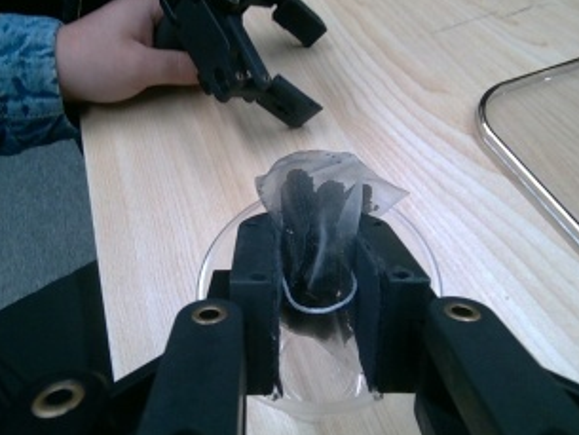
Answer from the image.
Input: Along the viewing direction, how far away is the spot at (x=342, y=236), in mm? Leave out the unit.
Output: 98
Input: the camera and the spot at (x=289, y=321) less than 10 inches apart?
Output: yes
